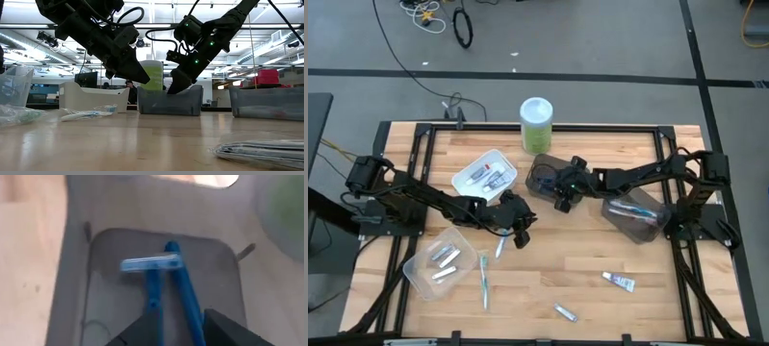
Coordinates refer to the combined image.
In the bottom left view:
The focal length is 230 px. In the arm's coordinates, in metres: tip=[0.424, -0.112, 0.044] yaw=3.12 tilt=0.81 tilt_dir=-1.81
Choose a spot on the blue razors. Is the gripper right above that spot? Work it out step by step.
Blue razors: pixel (152, 290)
Spot straight below the gripper: (161, 336)
Gap right in the image ≈ -0.008 m
Gap up in the image ≈ 0.031 m
Image right, in the arm's axes = (cos(yaw), sin(yaw)) = (cos(3.12), sin(3.12)) = (-1.000, 0.022)
Image up, in the arm's axes = (-sin(yaw), cos(yaw)) = (-0.022, -1.000)
Move = gap right × image right + gap up × image up = -0.008 × (-1.000, 0.022) + 0.031 × (-0.022, -1.000) = (0.007, -0.031) m
New position = tip + move = (0.424, -0.112) + (0.007, -0.031) = (0.431, -0.143) m
Length of the move = √(0.007² + (-0.031)²) = 0.032 m
Lined up (within 0.02 m)? 0.032 ≥ 0.02, so no
